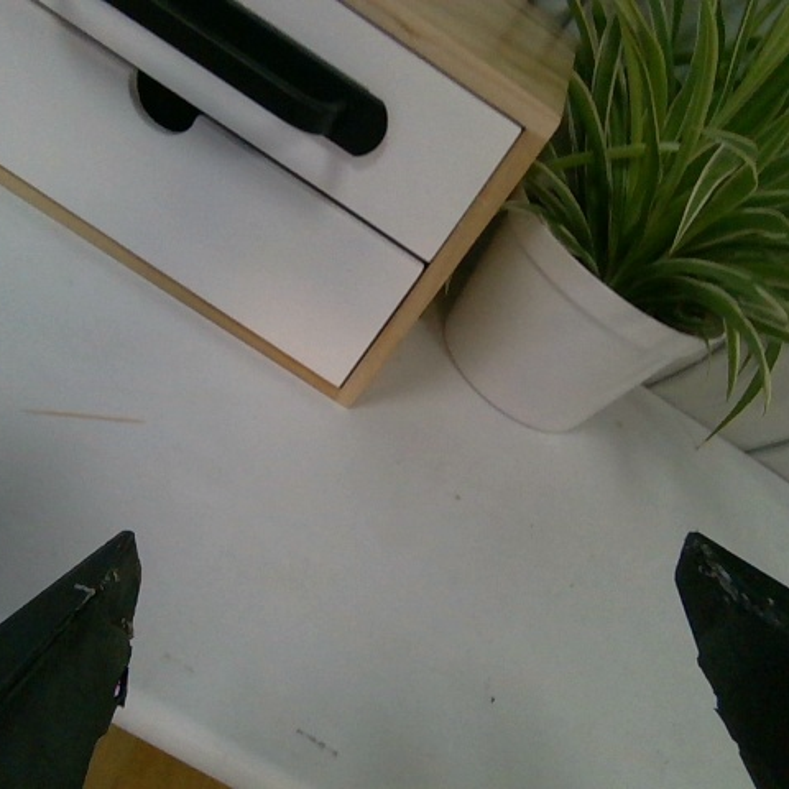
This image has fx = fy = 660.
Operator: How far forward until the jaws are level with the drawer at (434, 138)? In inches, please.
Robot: 9.7 inches.
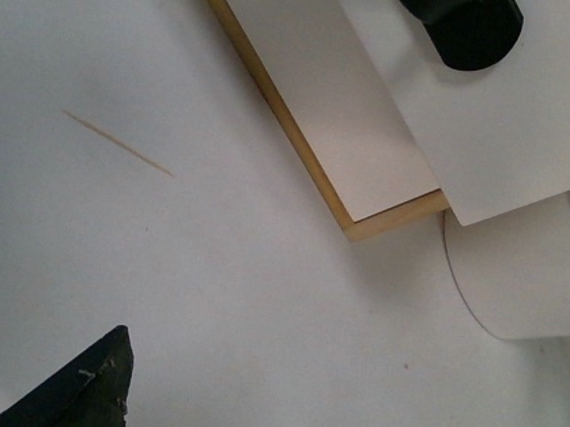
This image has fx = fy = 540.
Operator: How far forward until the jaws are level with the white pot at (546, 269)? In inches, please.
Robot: 9.5 inches.
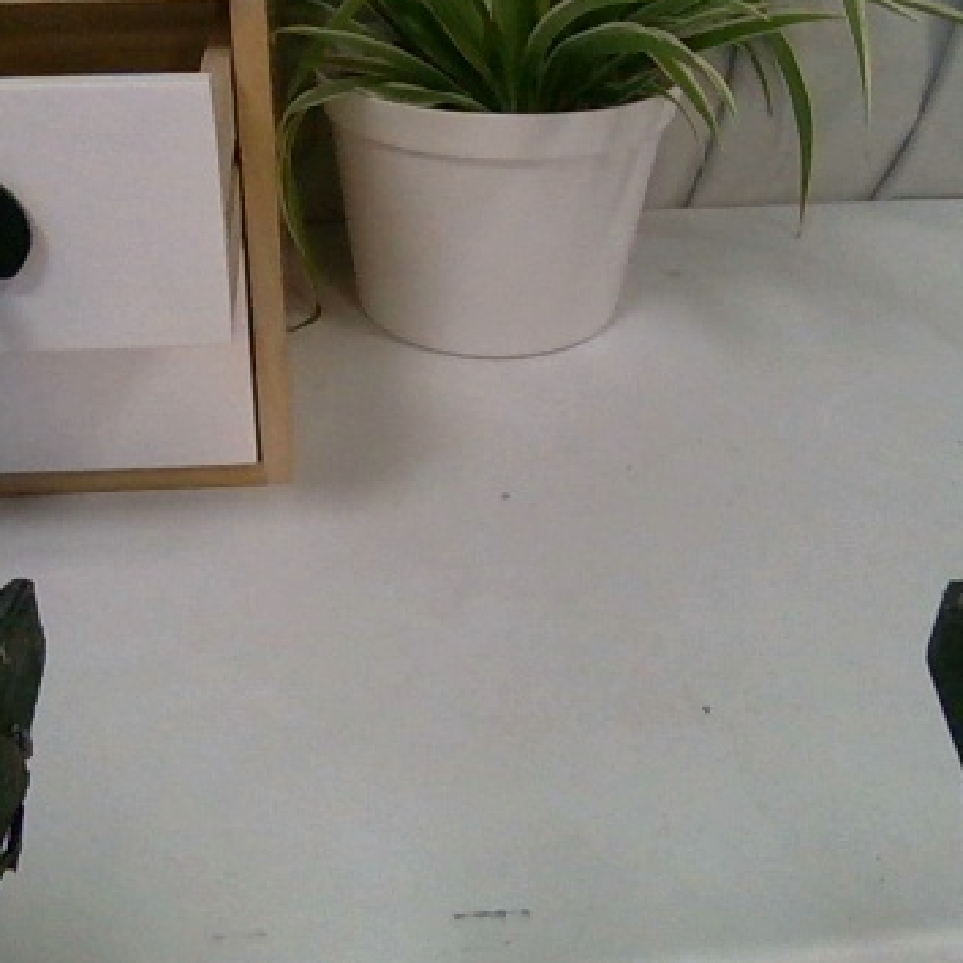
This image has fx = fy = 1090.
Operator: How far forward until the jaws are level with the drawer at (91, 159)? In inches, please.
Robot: 7.9 inches.
